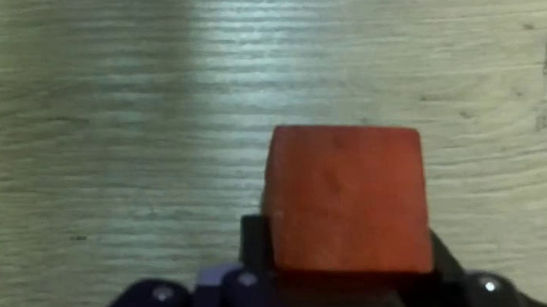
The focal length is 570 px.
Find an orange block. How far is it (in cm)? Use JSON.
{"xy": [344, 194], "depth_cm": 14.6}
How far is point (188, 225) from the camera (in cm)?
19.1
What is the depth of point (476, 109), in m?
0.201
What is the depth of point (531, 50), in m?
0.207
